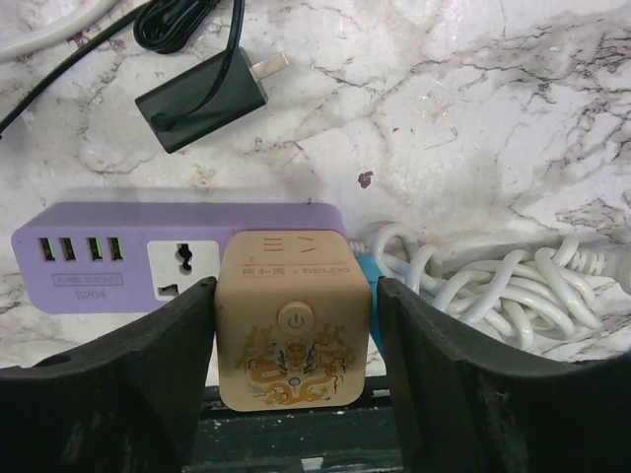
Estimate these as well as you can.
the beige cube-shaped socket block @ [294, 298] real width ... 5.3 cm.
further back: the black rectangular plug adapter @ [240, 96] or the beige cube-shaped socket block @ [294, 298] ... The black rectangular plug adapter.
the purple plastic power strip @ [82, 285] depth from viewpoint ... 18.9 cm.
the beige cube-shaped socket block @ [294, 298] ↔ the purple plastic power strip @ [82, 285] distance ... 12.3 cm.
